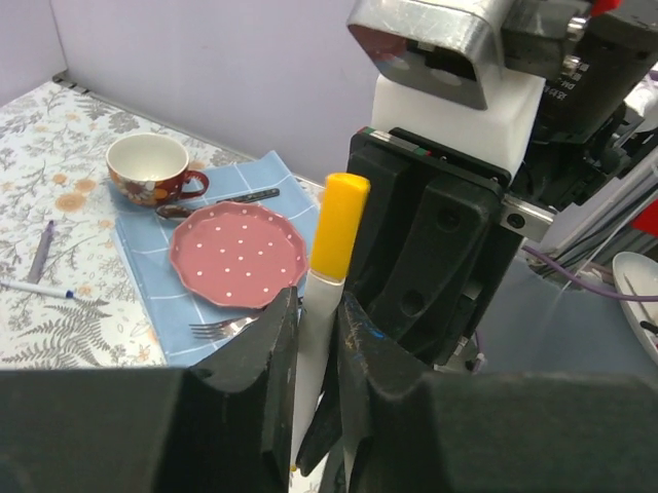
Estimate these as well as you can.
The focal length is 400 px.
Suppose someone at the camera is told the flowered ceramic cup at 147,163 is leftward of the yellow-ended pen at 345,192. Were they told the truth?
yes
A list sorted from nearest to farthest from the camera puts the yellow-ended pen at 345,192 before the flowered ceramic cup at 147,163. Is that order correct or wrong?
correct
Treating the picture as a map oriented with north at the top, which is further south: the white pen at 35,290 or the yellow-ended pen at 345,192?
the white pen
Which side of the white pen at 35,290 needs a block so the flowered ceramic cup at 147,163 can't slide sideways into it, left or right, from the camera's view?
right
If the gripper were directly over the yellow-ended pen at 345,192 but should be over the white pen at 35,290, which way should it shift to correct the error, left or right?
left
